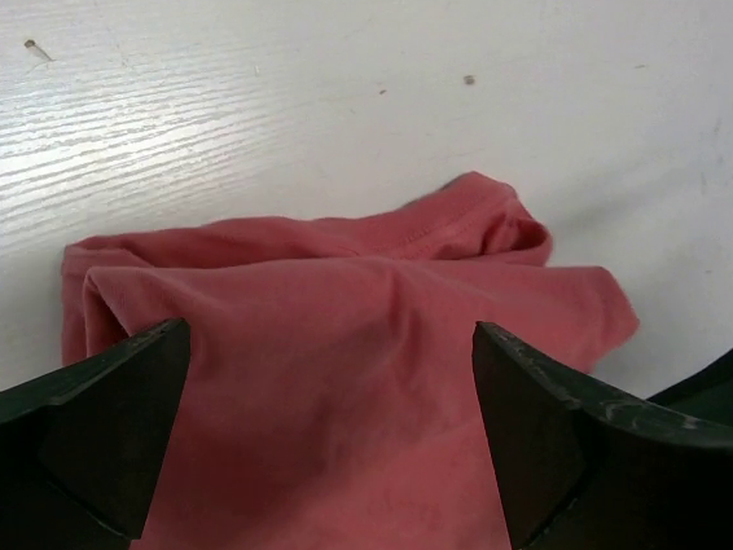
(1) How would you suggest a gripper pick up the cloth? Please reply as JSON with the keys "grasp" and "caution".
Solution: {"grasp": "pinch a raised fold near the top edge", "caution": "lift slowly so the cloth does not slip or snag"}
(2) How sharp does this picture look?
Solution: Rather soft and slightly blurry
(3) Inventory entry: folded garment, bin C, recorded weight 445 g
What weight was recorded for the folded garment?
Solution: 445 g
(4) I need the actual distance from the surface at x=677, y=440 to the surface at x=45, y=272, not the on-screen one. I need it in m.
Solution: ~0.216 m
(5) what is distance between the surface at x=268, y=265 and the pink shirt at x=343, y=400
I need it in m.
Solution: ~0.061 m
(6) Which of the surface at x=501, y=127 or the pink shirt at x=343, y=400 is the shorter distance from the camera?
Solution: the pink shirt at x=343, y=400
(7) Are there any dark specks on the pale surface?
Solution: Yes, a few small dark marks are scattered across it.
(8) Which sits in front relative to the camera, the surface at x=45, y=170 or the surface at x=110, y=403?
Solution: the surface at x=110, y=403
